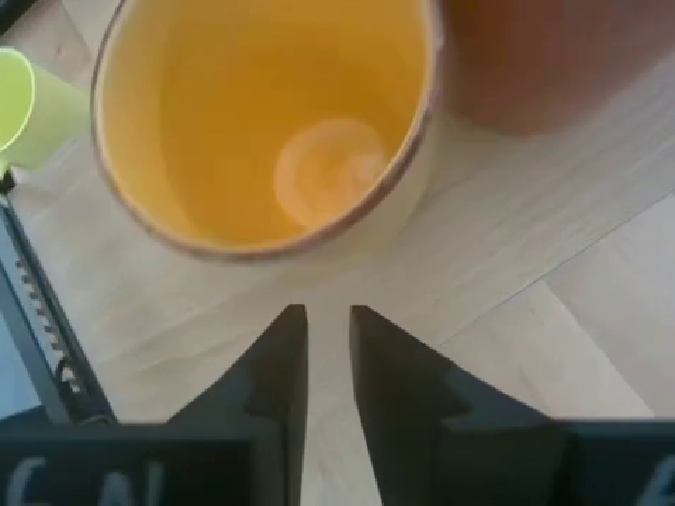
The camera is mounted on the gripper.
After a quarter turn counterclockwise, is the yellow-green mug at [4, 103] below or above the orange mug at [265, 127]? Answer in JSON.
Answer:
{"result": "below"}
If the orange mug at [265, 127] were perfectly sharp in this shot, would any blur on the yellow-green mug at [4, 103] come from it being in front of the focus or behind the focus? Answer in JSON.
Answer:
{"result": "behind the focus"}
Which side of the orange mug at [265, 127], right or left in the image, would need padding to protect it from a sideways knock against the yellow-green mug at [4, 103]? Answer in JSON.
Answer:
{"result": "left"}
